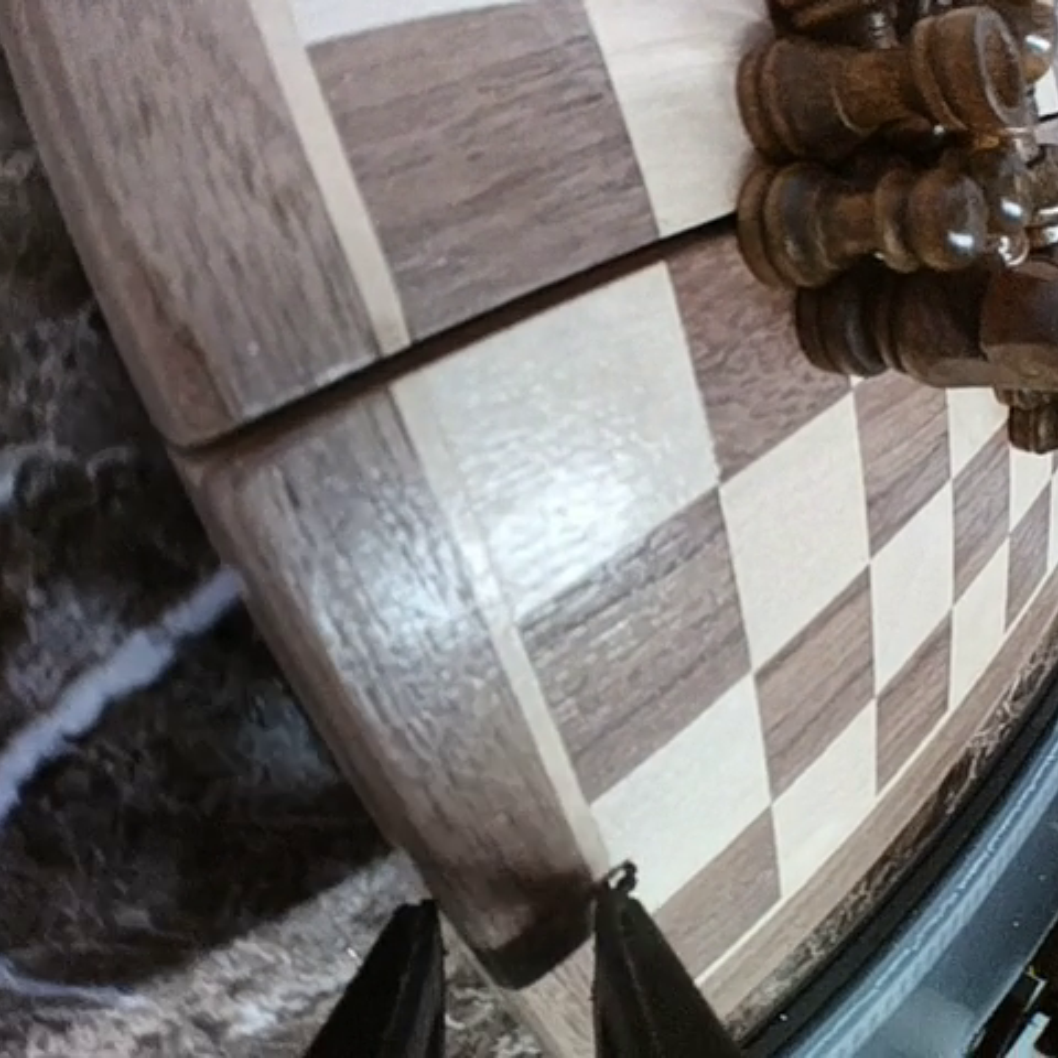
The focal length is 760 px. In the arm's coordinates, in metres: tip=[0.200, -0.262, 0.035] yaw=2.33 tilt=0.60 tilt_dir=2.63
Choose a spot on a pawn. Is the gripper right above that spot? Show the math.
Pawn: pixel (807, 221)
Going straight down, the gripper lands at: (519, 932)
Error right in the image ~ 0.031 m
Error up in the image ~ 0.089 m
Image right, in the arm's axes = (cos(yaw), sin(yaw)) = (cos(2.33), sin(2.33)) = (-0.688, 0.725)
Image up, in the arm's axes = (-sin(yaw), cos(yaw)) = (-0.725, -0.688)
Move = error right * image right + error up * image up = 0.031 * (-0.688, 0.725) + 0.089 * (-0.725, -0.688) = (-0.086, -0.039) m
New position = tip + move = (0.200, -0.262) + (-0.086, -0.039) = (0.114, -0.301) m
Length of the move = sqrt((-0.086)**2 + (-0.039)**2) = 0.094 m
Lined up (within 0.02 m)? 0.094 >= 0.02, so no
